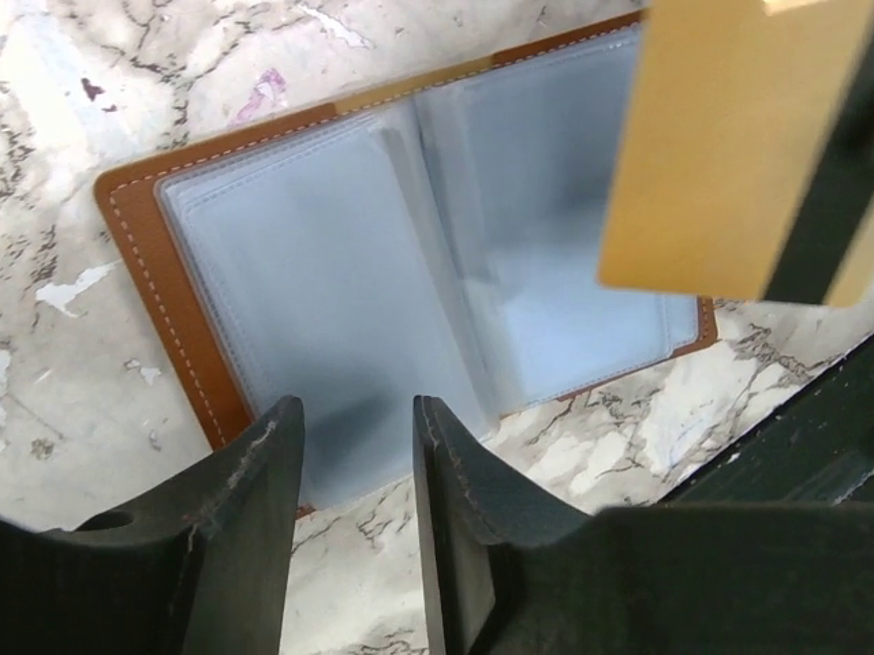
Could the gripper sweep through the whole left half of the photo and hit the gold credit card at 759,210? Format: JSON
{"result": "no"}
If this photo were rotated 90 degrees counterclockwise, would the gold credit card at 759,210 end up nearer the bottom or top? Format: JSON
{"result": "top"}
